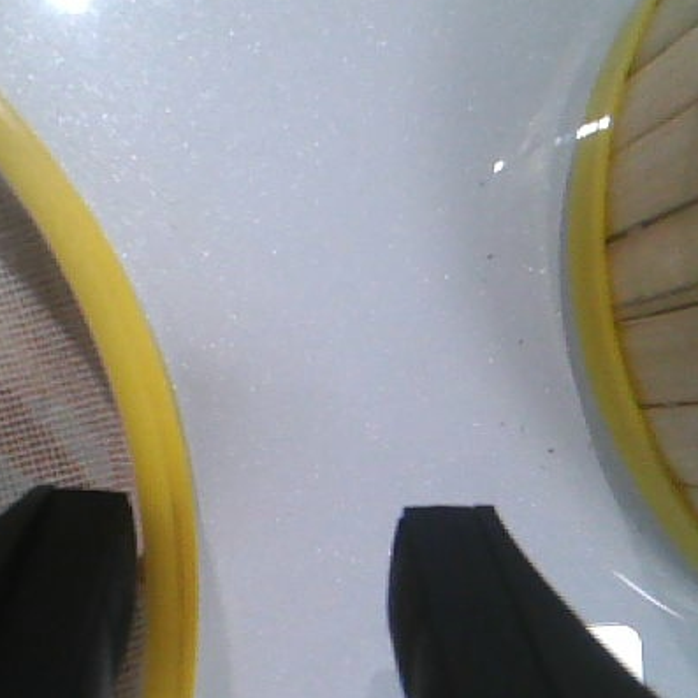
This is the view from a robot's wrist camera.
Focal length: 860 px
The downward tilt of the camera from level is 77 degrees.
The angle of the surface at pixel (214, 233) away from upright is 90 degrees.
